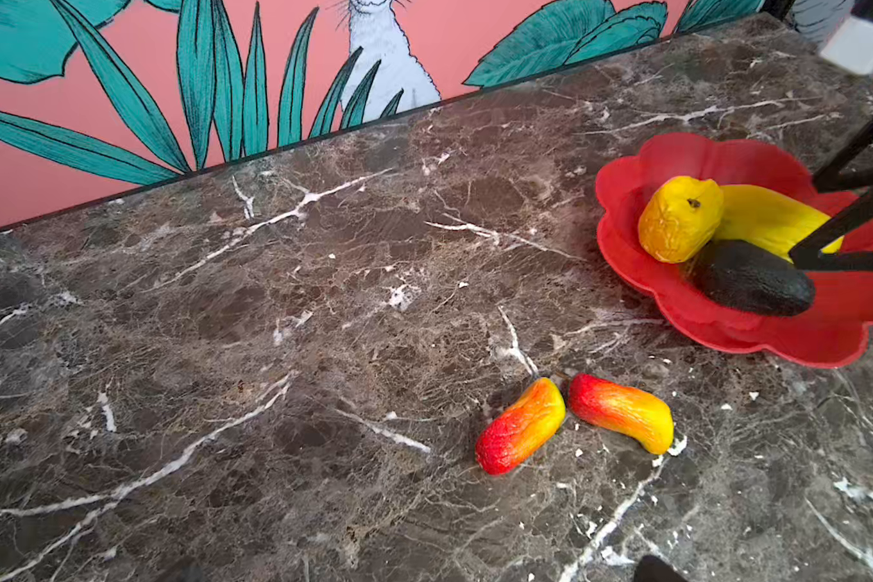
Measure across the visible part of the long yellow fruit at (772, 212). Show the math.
True span ≈ 5.0 cm
Opposite edges: (762, 248), (778, 192)
Span in the image = √((778 − 762)² + (248 − 192)²) = 58 px
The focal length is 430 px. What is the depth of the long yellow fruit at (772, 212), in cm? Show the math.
Distance from the camera = focal length × true span / span in the image = 430 × 5.0 / 58 = 37.1 cm
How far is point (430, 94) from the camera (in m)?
0.58
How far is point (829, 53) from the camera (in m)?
0.26
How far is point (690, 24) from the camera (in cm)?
65.8
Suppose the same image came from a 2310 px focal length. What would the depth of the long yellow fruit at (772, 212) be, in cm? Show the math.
Distance from the camera = focal length × true span / span in the image = 2310 × 5.0 / 58 = 199.1 cm
